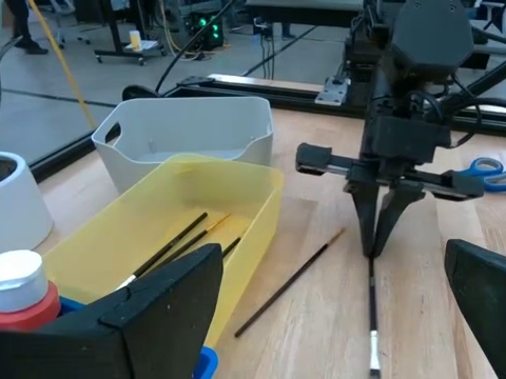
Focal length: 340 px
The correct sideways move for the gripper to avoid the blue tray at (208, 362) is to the right.
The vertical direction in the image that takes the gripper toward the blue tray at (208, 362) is down.
